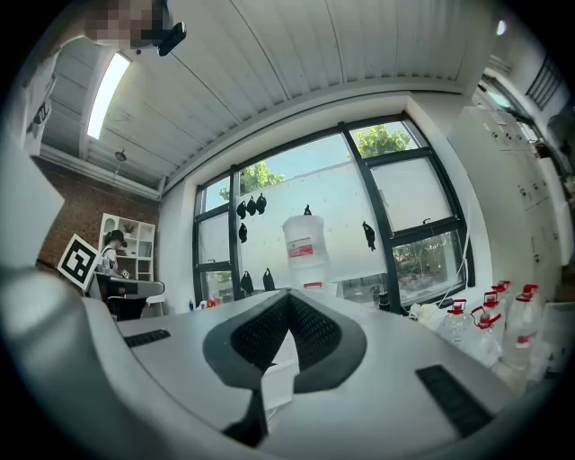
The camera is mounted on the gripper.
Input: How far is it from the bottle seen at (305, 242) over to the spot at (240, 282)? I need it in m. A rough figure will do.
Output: 1.3 m
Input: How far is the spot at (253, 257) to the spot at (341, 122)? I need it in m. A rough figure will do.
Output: 2.1 m
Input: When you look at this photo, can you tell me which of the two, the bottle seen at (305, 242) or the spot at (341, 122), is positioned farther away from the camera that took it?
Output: the spot at (341, 122)
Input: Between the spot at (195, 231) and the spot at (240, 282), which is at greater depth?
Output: the spot at (195, 231)
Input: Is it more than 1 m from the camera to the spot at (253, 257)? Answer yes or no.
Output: yes
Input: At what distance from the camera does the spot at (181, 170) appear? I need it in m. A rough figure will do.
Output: 2.2 m
